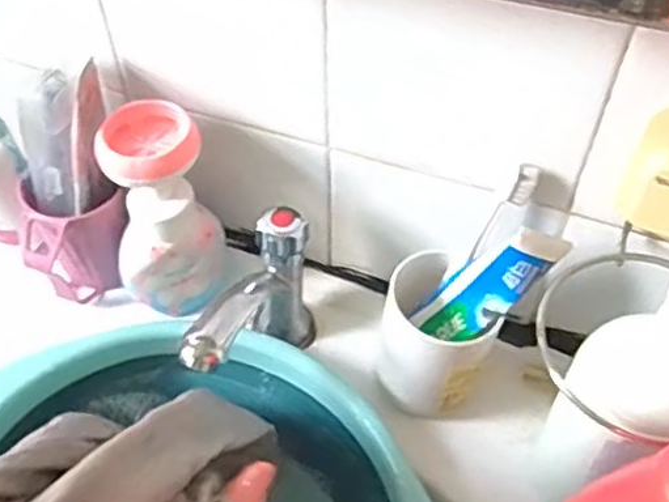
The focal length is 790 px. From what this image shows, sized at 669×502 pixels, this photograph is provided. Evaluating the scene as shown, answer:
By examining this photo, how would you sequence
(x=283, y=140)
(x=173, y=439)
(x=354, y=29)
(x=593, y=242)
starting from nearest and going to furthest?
(x=173, y=439), (x=354, y=29), (x=593, y=242), (x=283, y=140)

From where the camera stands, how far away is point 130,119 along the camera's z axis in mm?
516

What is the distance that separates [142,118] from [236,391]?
0.206 meters

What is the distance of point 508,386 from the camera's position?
57.2cm

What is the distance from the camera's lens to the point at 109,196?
551 millimetres

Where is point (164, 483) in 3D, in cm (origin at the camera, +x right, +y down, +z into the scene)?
(-6.8, 9.3, 32.1)

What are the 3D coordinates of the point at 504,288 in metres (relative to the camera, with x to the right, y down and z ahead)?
(0.102, 0.022, 0.484)

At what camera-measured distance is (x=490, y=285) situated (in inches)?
19.32

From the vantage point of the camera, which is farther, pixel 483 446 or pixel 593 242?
pixel 483 446

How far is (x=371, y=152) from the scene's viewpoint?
511 mm

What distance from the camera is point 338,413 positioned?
0.532m

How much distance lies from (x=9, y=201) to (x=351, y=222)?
257 millimetres

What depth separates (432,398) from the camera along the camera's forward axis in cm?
52.8

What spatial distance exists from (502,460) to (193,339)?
0.761ft

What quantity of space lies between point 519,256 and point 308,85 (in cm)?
16.3

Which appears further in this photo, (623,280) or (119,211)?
(119,211)

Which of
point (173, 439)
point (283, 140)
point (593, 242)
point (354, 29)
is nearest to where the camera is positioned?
point (173, 439)

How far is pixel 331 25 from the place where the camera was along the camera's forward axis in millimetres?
435

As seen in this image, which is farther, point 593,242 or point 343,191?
point 343,191

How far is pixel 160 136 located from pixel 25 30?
20.7cm

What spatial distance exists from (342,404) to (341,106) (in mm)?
196

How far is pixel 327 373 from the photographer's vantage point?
0.547m

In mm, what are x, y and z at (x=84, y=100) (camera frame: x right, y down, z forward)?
(-167, -101, 514)
